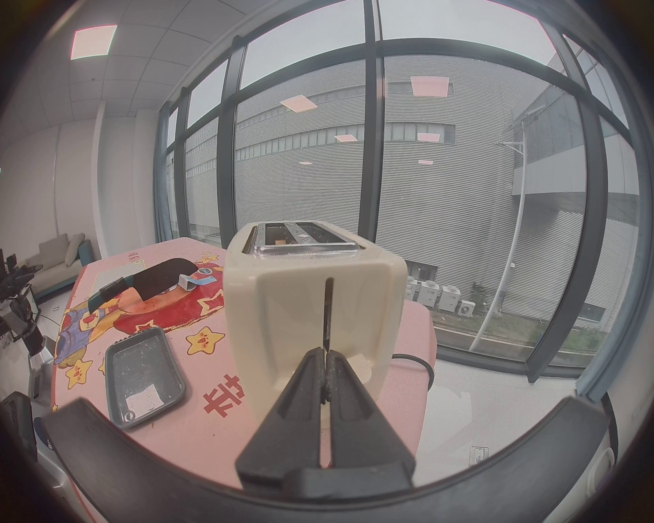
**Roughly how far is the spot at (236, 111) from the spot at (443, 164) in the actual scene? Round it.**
The estimated distance from the spot at (443, 164) to the spot at (236, 111) is 1.97 m.

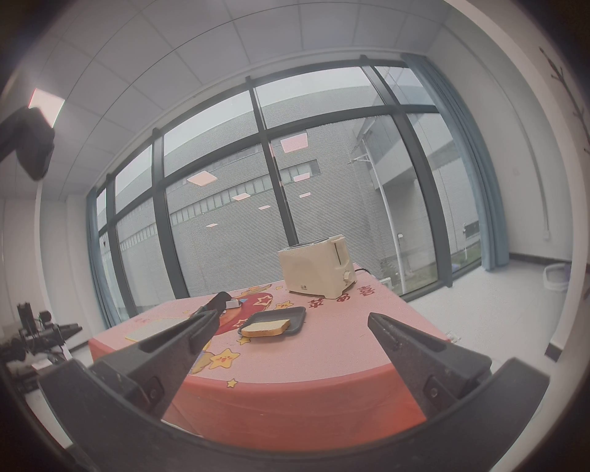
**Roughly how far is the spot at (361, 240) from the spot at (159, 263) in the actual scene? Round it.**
The estimated distance from the spot at (159, 263) to the spot at (361, 240) is 2.41 m.

